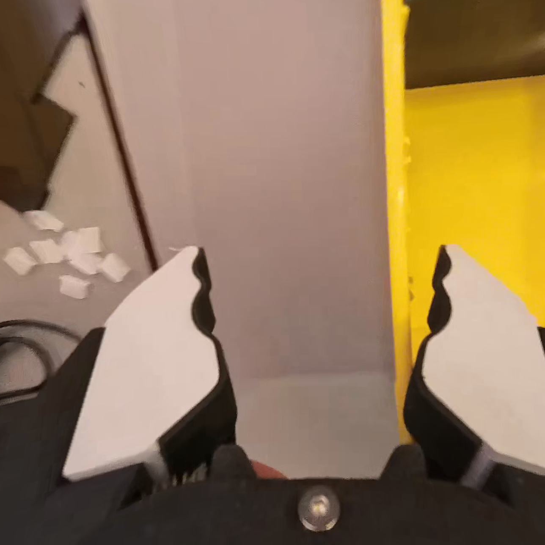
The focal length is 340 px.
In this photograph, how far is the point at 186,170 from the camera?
0.689ft

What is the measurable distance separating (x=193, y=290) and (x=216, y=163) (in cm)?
12.4

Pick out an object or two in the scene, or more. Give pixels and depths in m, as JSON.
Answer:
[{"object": "grey table", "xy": [267, 84], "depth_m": 0.193}]

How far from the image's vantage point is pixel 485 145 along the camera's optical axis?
163mm

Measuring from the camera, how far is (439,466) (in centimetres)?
6.6

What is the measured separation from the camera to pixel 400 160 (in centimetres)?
9.5

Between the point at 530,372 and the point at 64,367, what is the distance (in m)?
0.10

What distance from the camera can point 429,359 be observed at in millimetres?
72

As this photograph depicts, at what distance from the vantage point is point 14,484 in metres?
0.06

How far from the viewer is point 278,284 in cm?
20.4

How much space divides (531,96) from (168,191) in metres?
0.20

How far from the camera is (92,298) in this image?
0.24m

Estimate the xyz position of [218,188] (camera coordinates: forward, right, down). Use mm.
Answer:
(206, -29, -49)

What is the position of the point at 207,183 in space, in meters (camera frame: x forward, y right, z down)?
(0.208, -0.036, -0.052)

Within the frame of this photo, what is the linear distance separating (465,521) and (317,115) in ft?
0.62
